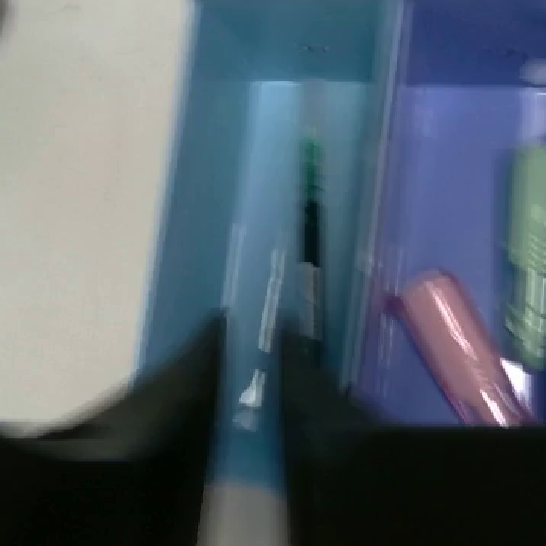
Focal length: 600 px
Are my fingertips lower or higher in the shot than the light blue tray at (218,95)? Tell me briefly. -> The fingertips are lower in the shot.
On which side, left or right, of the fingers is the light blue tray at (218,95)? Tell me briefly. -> The lateral correction needed for the light blue tray at (218,95) is to the left.
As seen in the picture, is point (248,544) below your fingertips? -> Yes.
